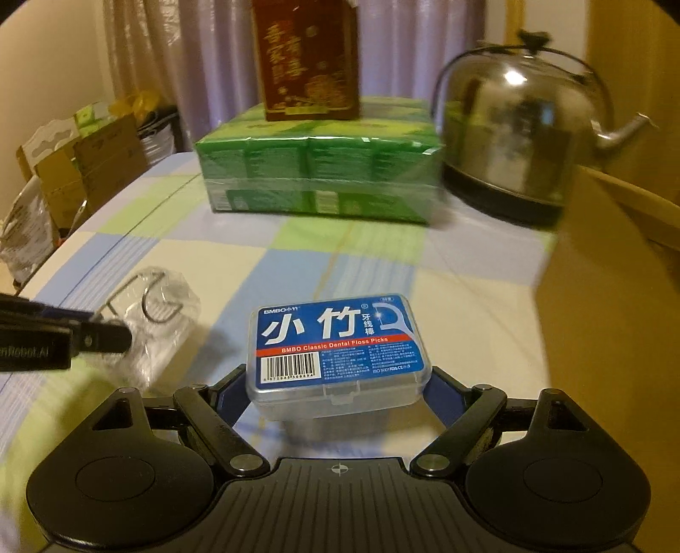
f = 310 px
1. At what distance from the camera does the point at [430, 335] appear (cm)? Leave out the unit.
23.0
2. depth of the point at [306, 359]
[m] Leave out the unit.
0.126
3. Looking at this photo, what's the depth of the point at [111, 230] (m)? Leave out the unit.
0.363
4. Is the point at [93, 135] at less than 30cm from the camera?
No
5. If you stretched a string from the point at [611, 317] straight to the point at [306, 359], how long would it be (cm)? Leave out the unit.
15.9
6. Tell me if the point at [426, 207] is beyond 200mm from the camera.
Yes
